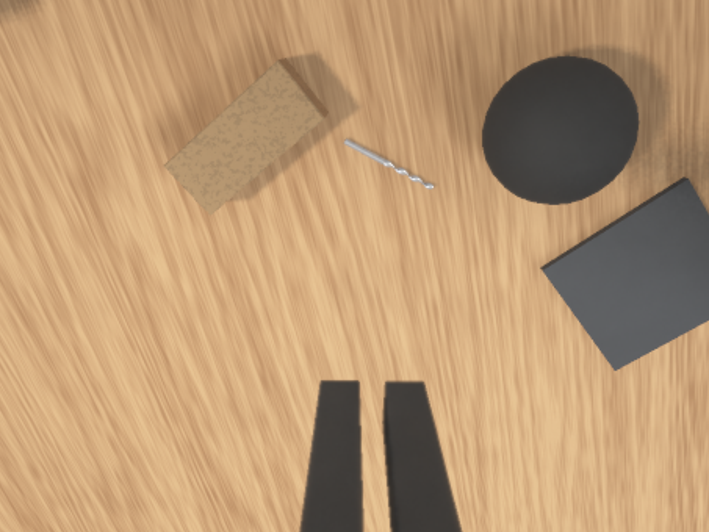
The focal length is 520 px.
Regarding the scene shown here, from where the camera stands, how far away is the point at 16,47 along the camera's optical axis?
0.280m

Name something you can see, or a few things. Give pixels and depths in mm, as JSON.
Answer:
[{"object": "tile", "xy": [650, 276], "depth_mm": 322}, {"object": "box", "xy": [248, 136], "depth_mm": 269}, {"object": "ball", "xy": [561, 130], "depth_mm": 225}]

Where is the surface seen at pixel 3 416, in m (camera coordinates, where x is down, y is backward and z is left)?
(0.115, -0.386, 0.267)

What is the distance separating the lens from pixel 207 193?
28.2 centimetres

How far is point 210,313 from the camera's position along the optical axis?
0.345 m

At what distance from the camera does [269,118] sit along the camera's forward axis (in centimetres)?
26.5

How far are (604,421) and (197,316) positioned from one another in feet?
0.966

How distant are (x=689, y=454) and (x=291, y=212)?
0.334 meters

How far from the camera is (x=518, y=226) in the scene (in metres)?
0.316

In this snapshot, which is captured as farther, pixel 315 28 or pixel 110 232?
pixel 110 232

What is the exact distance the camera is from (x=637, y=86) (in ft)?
0.927

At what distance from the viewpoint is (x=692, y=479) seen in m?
0.392

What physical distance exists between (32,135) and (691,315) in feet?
1.370

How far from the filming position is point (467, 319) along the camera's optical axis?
0.342 meters

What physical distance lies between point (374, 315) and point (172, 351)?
0.144m

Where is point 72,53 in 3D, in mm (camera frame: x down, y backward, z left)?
(-118, -281, 156)

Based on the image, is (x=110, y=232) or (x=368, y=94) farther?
(x=110, y=232)
